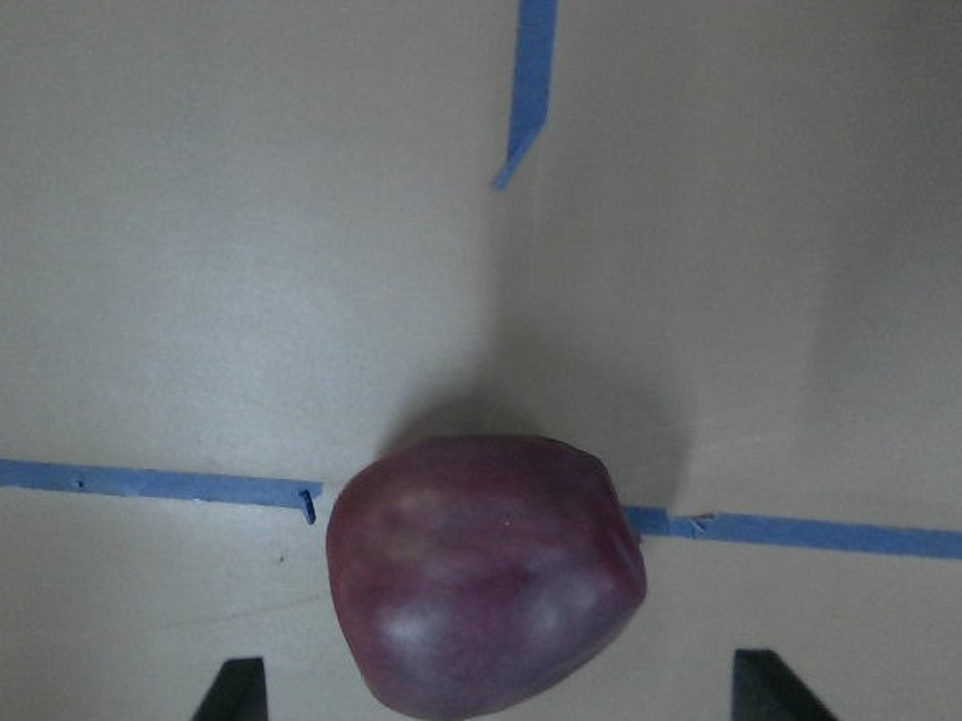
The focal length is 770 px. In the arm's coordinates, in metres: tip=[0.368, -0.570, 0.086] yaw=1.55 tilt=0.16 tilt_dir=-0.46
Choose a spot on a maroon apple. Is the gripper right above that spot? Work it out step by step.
Maroon apple: pixel (488, 563)
Where the gripper would land: (494, 581)
Error right in the image ~ -0.001 m
Error up in the image ~ 0.003 m
Image right, in the arm's axes = (cos(yaw), sin(yaw)) = (cos(1.55), sin(1.55)) = (0.021, 1.000)
Image up, in the arm's axes = (-sin(yaw), cos(yaw)) = (-1.000, 0.021)
Move = error right * image right + error up * image up = -0.001 * (0.021, 1.000) + 0.003 * (-1.000, 0.021) = (-0.003, -0.001) m
New position = tip + move = (0.368, -0.570) + (-0.003, -0.001) = (0.365, -0.571) m
Distance to move = sqrt((-0.003)**2 + (-0.001)**2) = 0.003 m
Lined up (within 0.02 m)? 0.003 < 0.02, so yes
